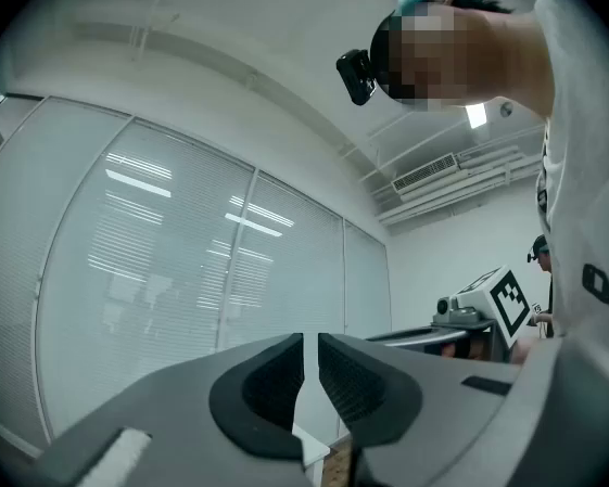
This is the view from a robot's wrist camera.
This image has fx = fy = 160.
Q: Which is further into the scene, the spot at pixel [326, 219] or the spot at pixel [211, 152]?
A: The spot at pixel [326, 219]
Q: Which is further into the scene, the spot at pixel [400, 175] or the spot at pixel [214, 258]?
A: The spot at pixel [400, 175]
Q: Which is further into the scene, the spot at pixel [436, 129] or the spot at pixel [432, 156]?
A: The spot at pixel [432, 156]
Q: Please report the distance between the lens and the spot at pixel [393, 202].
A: About 2.57 m
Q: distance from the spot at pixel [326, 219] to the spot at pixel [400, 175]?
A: About 1.63 m
